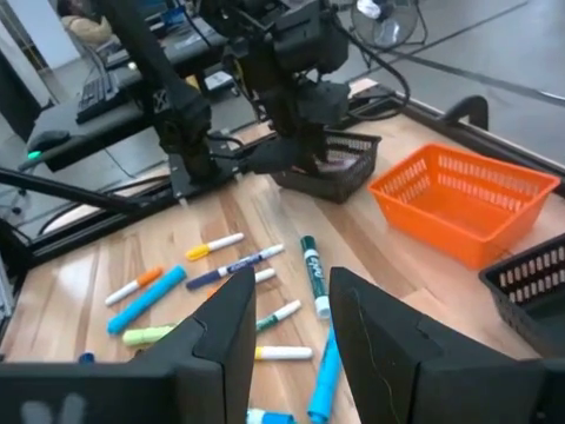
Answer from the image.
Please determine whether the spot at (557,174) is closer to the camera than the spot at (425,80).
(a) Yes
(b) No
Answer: a
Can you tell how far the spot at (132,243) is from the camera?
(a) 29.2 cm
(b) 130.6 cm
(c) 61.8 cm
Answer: c
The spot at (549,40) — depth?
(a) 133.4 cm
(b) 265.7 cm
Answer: b
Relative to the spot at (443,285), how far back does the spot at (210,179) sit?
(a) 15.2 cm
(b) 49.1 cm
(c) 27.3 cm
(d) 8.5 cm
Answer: c
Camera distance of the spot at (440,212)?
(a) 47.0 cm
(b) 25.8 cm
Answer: a
